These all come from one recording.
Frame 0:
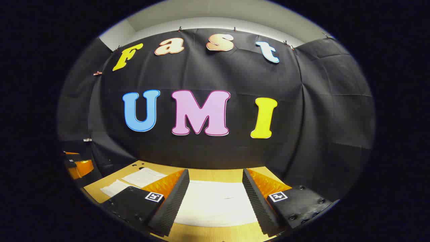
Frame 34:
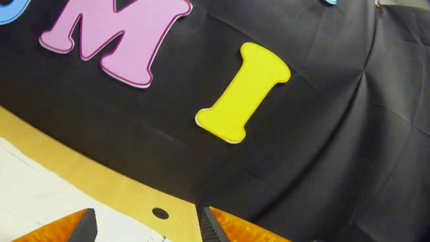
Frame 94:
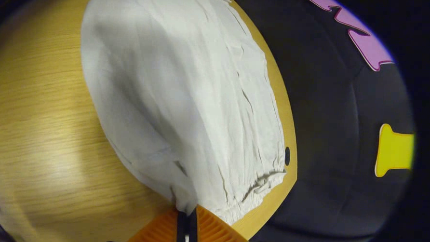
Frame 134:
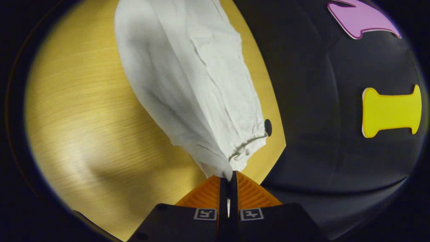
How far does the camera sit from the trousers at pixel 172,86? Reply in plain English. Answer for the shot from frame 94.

In camera coordinates, the trousers at pixel 172,86 have a depth of 12.7 centimetres.

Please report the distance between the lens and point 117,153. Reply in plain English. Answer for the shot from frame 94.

The depth of point 117,153 is 8.9 centimetres.

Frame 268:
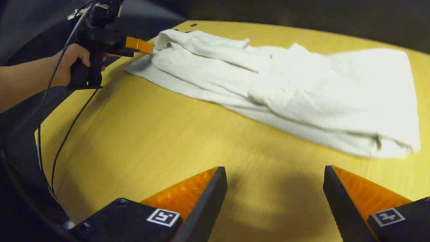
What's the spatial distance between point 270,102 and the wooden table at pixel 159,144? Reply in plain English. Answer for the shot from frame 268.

Measured point to point, point 270,102 and the wooden table at pixel 159,144 are 19.0 centimetres apart.

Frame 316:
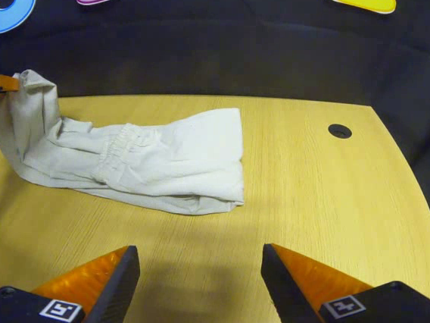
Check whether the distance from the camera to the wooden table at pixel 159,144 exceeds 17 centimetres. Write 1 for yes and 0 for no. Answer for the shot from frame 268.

1

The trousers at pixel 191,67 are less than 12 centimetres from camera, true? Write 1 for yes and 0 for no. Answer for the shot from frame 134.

0

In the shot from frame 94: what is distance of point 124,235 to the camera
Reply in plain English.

The z-distance from the camera to point 124,235 is 7.2 centimetres.

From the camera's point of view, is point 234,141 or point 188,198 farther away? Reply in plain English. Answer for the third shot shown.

Of point 188,198 and point 234,141, the one farther from the camera is point 234,141.

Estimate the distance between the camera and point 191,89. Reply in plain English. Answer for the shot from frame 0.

The camera is separated from point 191,89 by 56.9 centimetres.

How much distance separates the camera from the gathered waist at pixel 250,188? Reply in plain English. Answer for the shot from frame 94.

The depth of the gathered waist at pixel 250,188 is 19.0 centimetres.

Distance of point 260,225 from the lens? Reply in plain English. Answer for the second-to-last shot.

The camera's distance to point 260,225 comes out to 18.6 centimetres.

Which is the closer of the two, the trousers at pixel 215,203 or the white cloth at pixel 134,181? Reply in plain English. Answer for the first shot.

Between the white cloth at pixel 134,181 and the trousers at pixel 215,203, the nearer to the camera turns out to be the trousers.

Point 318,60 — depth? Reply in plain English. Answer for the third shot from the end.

The camera sees point 318,60 at a depth of 27.2 centimetres.

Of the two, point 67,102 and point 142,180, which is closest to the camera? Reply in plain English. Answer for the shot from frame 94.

The nearer to the camera, of point 67,102 and point 142,180, is point 67,102.

